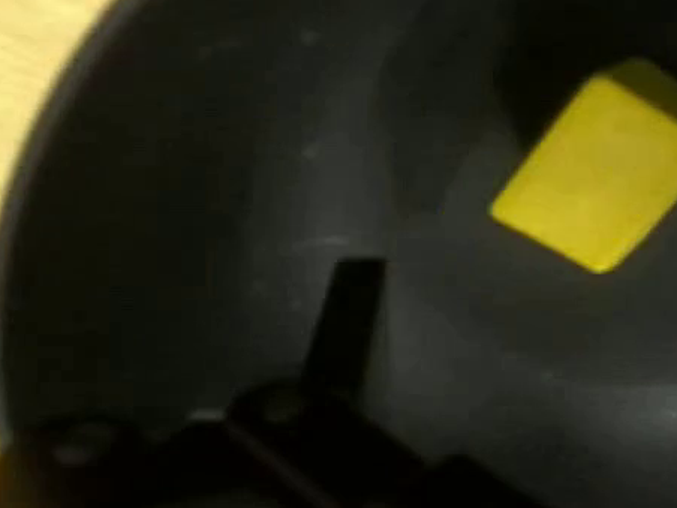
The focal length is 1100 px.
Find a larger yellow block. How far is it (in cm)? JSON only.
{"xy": [629, 147], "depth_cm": 15.1}
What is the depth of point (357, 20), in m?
0.147
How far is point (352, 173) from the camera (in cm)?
16.8
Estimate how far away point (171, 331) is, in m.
0.149
